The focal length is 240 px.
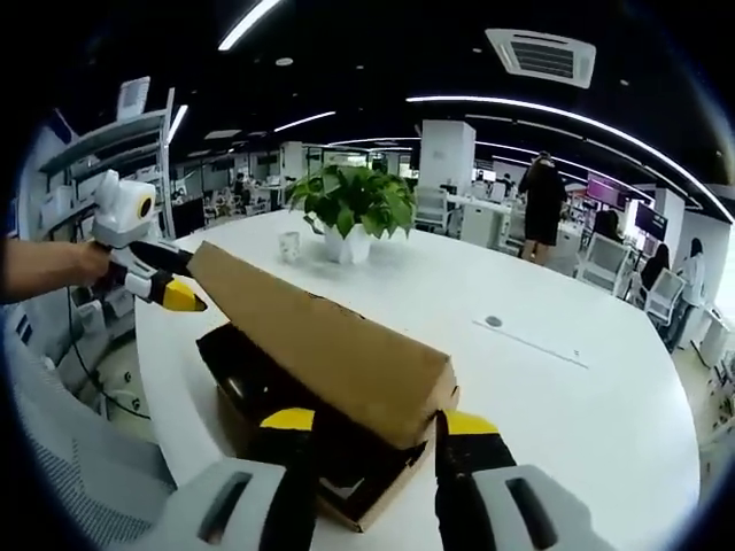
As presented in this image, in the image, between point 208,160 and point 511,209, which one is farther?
point 208,160

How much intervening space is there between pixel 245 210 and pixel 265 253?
5005mm

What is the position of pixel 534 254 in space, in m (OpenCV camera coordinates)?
(1.802, -0.474, 2.343)

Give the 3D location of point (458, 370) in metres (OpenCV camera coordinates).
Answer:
(0.131, 0.121, 0.365)

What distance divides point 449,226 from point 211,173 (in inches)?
231.85

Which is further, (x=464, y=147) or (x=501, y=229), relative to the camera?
(x=464, y=147)

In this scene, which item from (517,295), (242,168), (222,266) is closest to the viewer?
(222,266)

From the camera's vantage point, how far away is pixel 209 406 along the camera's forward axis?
0.856 feet

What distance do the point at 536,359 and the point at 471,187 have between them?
17.775ft

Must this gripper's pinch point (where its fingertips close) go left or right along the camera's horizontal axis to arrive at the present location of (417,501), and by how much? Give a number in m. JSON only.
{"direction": "right", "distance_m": 0.031}

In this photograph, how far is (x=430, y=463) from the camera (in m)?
0.23

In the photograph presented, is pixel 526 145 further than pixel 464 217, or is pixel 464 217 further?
pixel 526 145

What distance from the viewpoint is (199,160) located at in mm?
4212

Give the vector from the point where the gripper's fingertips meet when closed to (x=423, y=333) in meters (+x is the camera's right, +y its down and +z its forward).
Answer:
(0.075, 0.016, 0.321)

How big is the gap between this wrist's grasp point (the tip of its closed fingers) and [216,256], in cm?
21.0

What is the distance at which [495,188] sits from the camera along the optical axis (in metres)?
4.53

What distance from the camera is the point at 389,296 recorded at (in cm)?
56.7

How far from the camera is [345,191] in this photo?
1.892ft

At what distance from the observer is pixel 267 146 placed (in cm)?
530.6

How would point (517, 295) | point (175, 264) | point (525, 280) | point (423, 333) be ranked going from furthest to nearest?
point (525, 280)
point (517, 295)
point (423, 333)
point (175, 264)

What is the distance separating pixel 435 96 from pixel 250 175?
16.449 ft

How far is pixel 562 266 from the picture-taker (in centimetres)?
233.5

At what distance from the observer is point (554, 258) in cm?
236.7

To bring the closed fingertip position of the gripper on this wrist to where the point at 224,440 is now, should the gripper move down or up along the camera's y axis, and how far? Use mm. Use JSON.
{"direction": "down", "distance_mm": 128}

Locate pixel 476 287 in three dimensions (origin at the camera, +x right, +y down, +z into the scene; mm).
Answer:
(275, -22, 639)

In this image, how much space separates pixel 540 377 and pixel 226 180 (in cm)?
703.7

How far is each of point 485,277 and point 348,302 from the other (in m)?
0.44
